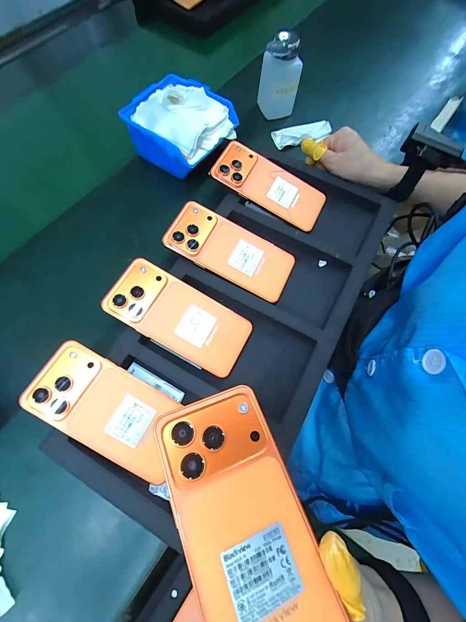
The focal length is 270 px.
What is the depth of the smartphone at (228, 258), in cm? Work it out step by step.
Edge pixels: (173, 220), (286, 282)
Physical size parallel to the image plane ≈ 16.7 cm
Apparent size = √((286 − 173)² + (282 − 220)²) = 129 px
Depth = focal length × physical size ÷ apparent size = 270 × 16.7 ÷ 129 = 35.0 cm
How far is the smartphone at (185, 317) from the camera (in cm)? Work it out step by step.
Edge pixels: (115, 282), (239, 355)
Physical size parallel to the image plane ≈ 16.8 cm
Apparent size = √((239 − 115)² + (355 − 282)²) = 144 px
Depth = focal length × physical size ÷ apparent size = 270 × 16.8 ÷ 144 = 31.5 cm
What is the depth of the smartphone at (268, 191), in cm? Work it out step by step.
Edge pixels: (219, 156), (318, 216)
Physical size parallel to the image plane ≈ 16.9 cm
Apparent size = √((318 − 219)² + (216 − 156)²) = 116 px
Depth = focal length × physical size ÷ apparent size = 270 × 16.9 ÷ 116 = 39.3 cm
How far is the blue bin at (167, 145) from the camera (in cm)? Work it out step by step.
Edge pixels: (139, 156), (217, 94)
Physical size parallel to the image plane ≈ 15.3 cm
Apparent size = √((217 − 139)² + (156 − 94)²) = 100 px
Depth = focal length × physical size ÷ apparent size = 270 × 15.3 ÷ 100 = 41.3 cm
